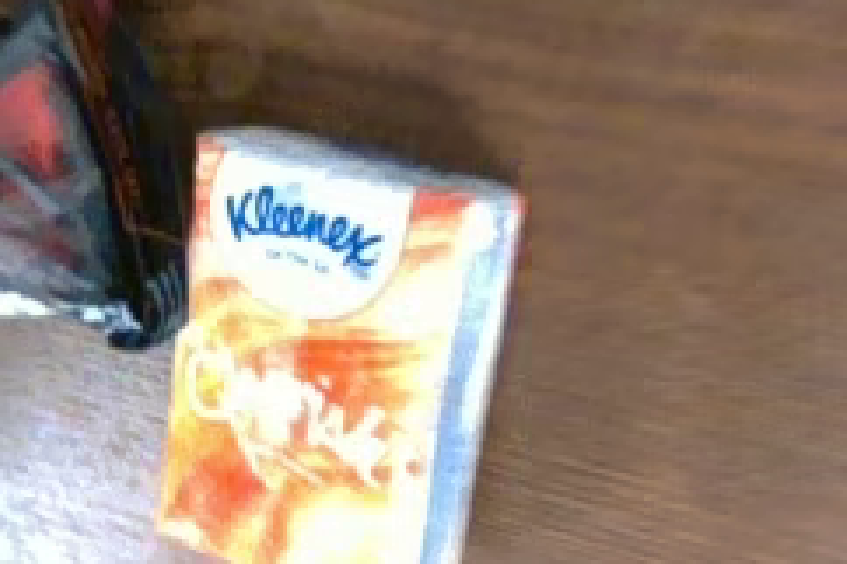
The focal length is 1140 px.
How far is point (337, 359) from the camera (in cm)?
18.1
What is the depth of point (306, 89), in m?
0.214
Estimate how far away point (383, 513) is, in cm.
18.2
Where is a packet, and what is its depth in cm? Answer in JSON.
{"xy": [355, 246], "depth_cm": 17.6}
